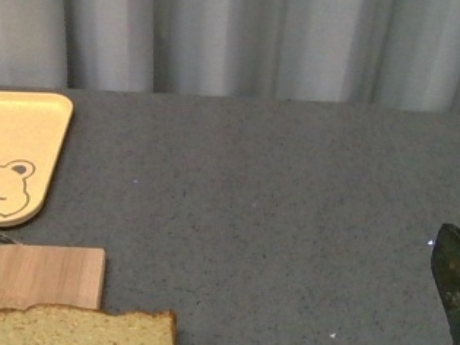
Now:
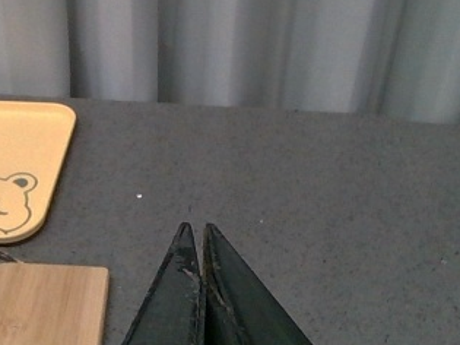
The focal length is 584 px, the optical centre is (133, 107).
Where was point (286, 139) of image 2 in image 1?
[279, 127]
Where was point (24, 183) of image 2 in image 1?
[22, 170]
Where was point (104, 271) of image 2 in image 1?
[101, 252]
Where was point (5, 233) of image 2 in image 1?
[3, 217]
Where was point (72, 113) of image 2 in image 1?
[69, 103]
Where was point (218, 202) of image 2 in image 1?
[212, 187]
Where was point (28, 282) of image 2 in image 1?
[27, 263]
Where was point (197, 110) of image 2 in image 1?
[192, 100]
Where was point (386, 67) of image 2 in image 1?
[377, 58]
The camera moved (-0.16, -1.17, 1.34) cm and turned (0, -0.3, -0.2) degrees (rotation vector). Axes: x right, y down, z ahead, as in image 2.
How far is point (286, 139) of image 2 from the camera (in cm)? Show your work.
Match in image 1: (279, 127)
Lens distortion: small
With the camera's turn undone = (279, 127) rotated by (0, 0.3, 0.2) degrees = (282, 128)
Parallax in y = 128 − 139 = -11 px
Pixels from centre = 128 − 107 = 21 px
Depth = (focal length × move down − pixels from centre × move ahead) ÷ parallax = (584 × (-1.17) − 21 × 1.34) ÷ (-11) = (-683.28 − 28.14) ÷ (-11) = -711.42 ÷ (-11) = 64.7 cm
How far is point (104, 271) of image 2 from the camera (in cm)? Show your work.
Match in image 1: (101, 252)
Lens distortion: small
With the camera's turn undone = (101, 252) rotated by (0, 0.3, 0.2) degrees = (104, 252)
Parallax in y = 252 − 271 = -19 px
Pixels from centre = 252 − 107 = 145 px
Depth = (focal length × move down − pixels from centre × move ahead) ÷ parallax = (584 × (-1.17) − 145 × 1.34) ÷ (-19) = (-683.28 − 194.3) ÷ (-19) = -877.58 ÷ (-19) = 46.2 cm
